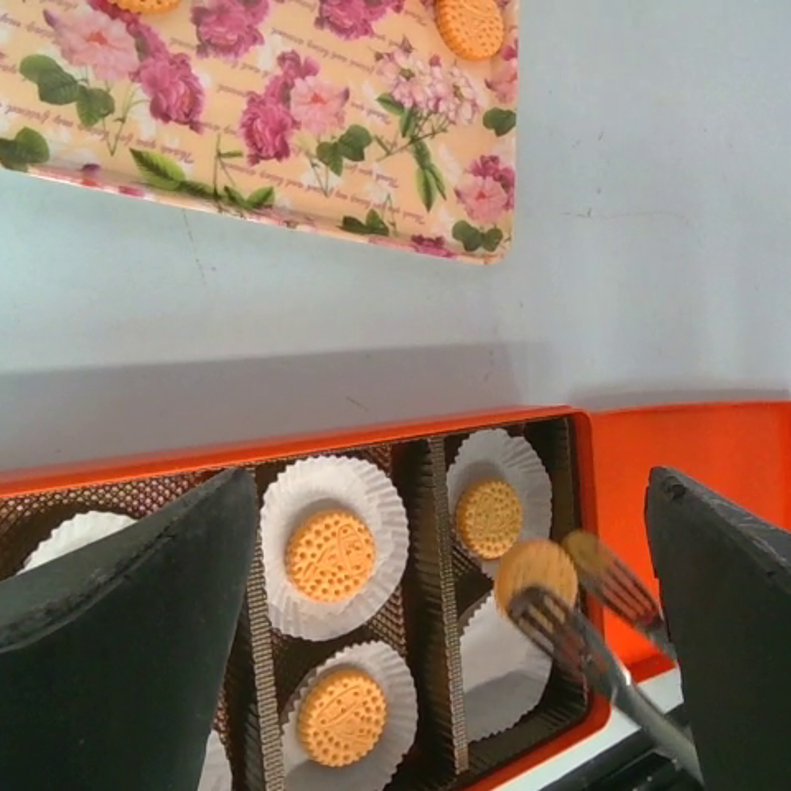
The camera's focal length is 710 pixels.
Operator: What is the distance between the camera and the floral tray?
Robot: 36.8 cm
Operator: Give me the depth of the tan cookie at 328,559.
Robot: 36.6 cm
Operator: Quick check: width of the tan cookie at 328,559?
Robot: 4.6 cm
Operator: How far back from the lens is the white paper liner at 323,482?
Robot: 36.4 cm
